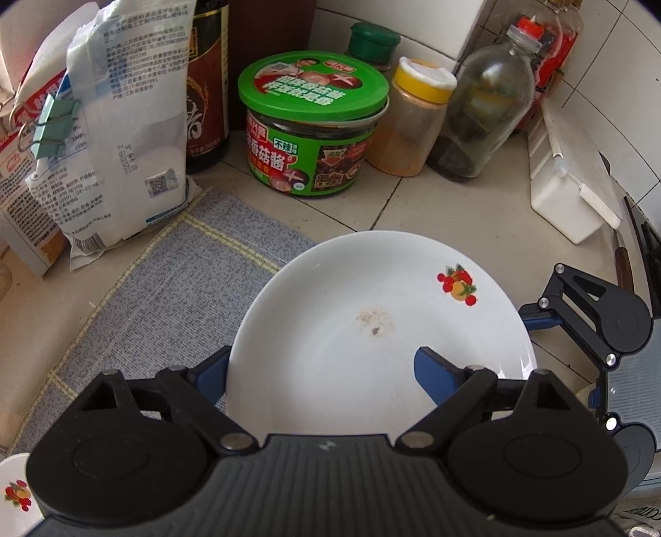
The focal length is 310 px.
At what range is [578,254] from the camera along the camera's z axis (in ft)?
0.894

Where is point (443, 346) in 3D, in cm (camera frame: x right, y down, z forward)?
(7.0, 4.2, 17.3)

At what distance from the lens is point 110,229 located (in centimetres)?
15.8

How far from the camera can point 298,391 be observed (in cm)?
14.5

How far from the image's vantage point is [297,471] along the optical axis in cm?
5.1

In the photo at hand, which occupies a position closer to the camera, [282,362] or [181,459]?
[181,459]

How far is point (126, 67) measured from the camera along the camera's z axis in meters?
0.103

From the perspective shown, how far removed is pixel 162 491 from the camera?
41 mm

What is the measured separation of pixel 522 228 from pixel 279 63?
26.8 cm

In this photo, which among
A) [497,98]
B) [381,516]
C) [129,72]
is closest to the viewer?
[381,516]

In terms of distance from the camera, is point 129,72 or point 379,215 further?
point 379,215

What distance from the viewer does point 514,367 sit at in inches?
5.92

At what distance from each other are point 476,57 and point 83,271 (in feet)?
1.095

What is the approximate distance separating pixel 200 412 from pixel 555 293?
0.669ft

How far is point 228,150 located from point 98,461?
0.243 m

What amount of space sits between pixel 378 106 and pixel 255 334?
0.150 m

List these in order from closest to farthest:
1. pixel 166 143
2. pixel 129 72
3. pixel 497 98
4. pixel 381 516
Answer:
pixel 381 516 < pixel 129 72 < pixel 166 143 < pixel 497 98

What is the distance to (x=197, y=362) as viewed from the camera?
155 millimetres

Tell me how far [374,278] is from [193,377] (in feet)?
0.361

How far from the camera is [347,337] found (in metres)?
0.163

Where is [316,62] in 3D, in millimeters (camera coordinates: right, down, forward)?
(-8, -159, 187)

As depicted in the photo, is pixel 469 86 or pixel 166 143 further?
pixel 469 86

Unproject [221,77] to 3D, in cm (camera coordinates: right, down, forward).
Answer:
(-7.0, -13.2, 16.4)
